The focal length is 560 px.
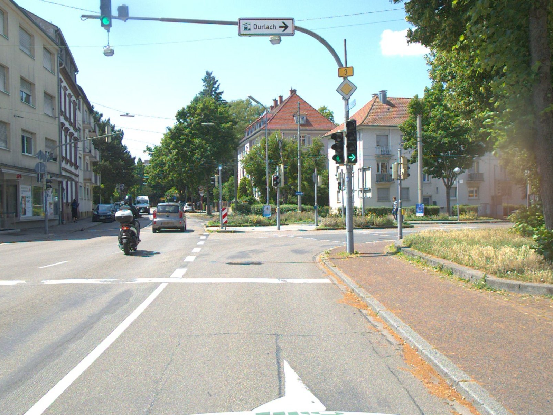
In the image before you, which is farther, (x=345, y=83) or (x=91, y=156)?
(x=91, y=156)

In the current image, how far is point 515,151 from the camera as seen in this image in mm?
10461

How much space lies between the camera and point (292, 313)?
7.64m

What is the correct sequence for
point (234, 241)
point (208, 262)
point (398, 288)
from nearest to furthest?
point (398, 288) < point (208, 262) < point (234, 241)

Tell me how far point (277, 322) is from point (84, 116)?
57563 millimetres

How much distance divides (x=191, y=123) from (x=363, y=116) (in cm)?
1986

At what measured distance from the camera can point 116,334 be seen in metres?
6.33

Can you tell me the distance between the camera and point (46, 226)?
3739cm

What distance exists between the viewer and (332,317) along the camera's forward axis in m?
7.35

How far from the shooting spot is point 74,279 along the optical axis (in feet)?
35.4

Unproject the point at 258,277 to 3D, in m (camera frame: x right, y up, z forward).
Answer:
(-0.37, -1.31, 11.08)

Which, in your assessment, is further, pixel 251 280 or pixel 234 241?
pixel 234 241

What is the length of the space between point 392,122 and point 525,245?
176ft

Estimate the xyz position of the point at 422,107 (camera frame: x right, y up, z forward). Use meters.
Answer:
(13.82, 8.98, 52.81)

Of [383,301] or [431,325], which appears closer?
[431,325]

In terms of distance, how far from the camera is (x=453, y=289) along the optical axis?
8.84 m

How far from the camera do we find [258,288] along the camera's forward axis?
31.4ft

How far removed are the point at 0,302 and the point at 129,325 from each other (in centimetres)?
296

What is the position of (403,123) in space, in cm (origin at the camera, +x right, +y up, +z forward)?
(1237, 777, 5439)

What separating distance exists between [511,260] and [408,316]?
423 centimetres

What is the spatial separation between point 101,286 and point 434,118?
151ft

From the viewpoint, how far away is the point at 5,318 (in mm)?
7227

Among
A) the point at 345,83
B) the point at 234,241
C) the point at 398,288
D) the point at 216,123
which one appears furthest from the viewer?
the point at 216,123
